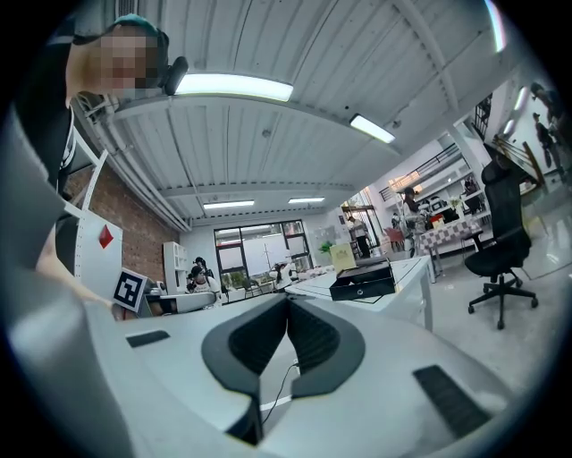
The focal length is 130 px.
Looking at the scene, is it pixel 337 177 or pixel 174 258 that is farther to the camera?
pixel 337 177

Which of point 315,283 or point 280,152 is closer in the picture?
point 315,283

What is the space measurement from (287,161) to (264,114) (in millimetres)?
1195

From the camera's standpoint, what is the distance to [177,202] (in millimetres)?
2999

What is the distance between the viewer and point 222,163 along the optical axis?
2.331 metres

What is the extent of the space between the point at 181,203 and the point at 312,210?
14.300ft

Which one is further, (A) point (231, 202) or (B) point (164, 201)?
(A) point (231, 202)

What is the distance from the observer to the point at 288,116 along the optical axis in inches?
68.23

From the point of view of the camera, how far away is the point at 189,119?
4.348 ft

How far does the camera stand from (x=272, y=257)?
15.446 ft

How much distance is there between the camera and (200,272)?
1885mm

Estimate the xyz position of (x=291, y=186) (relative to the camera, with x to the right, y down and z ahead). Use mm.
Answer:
(184, -1036, 3593)

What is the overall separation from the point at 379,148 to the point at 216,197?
4400 mm

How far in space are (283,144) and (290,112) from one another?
832mm

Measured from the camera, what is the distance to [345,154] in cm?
282.9

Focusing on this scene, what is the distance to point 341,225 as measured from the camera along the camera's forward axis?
5.337m

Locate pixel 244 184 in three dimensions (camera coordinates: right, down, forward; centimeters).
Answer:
(-98.4, -96.1, 311.5)

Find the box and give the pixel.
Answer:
(363, 282)
